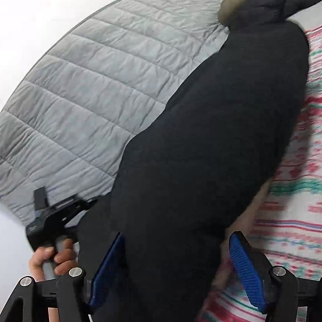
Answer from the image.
**Tell me the distance between the grey quilted headboard seen at (91, 88) and point (104, 172).
A. 30.5 cm B. 78.3 cm C. 48.9 cm D. 125.5 cm**
A

**What is the depth value of the grey quilted headboard seen at (91, 88)?
A. 59.6 cm B. 30.8 cm**
A

**How far off is point (218, 29) from point (64, 137)?
A. 90.2 cm B. 45.0 cm C. 362.7 cm D. 180.9 cm**
A

**what's the gap in depth from point (56, 205) to point (62, 43)
A. 16.4 cm B. 27.7 cm C. 9.7 cm D. 46.7 cm**
B

**Work out how far point (64, 137) is from the camera's viewpoint.
A. 54.4 cm B. 26.9 cm**
A

**How much distance lies between point (62, 43) and point (56, 205), point to point?
A. 68.8 cm B. 32.7 cm**
A

**Camera-to-point (45, 258) range?
A. 25.5 cm B. 13.1 cm**
A

**Estimate how far from the lens point (218, 29) is.
A. 79.5 cm B. 144.1 cm C. 261.2 cm**
A

